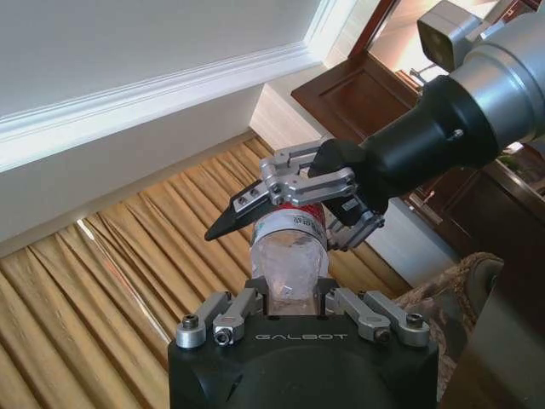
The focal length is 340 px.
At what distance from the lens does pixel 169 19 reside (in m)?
1.707

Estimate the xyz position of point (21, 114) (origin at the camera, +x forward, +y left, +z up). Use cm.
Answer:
(154.0, 116.8, 43.7)

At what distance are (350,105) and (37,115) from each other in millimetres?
1811

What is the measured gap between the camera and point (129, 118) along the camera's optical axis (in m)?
1.786

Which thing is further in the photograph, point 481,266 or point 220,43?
point 220,43

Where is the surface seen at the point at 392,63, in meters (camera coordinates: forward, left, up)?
(2.683, -0.952, 1.171)

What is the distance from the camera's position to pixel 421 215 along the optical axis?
2015 millimetres

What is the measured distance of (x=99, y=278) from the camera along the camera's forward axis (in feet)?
6.754

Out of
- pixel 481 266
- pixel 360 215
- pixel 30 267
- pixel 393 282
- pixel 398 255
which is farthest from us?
pixel 393 282

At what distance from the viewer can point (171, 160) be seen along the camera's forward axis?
7.754 feet

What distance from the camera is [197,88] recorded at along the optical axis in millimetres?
2095

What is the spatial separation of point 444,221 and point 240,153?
1.808m

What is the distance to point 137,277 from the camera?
2152 millimetres

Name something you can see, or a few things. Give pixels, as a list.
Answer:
- label (298, 212)

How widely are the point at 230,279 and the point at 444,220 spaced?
1450 mm

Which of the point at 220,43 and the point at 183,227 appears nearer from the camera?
the point at 220,43

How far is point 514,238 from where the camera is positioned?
2033mm

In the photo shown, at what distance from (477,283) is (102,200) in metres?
2.168
